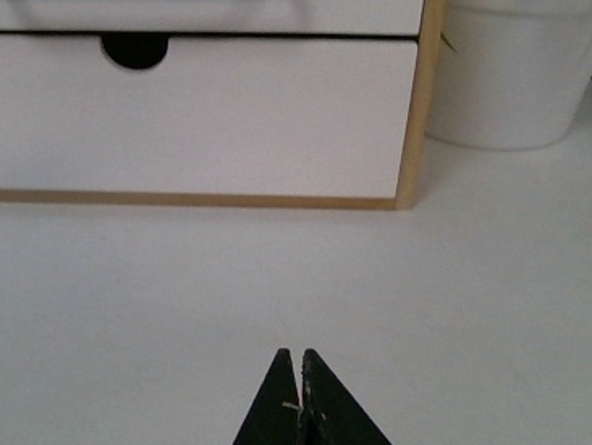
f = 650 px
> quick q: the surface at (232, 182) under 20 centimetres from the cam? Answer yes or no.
No.
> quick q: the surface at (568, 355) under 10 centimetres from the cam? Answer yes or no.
No.
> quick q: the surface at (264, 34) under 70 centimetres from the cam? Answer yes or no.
Yes.
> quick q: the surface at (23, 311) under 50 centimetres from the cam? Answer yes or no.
Yes.
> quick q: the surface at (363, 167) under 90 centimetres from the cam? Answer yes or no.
Yes.
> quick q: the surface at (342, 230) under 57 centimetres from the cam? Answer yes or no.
Yes.
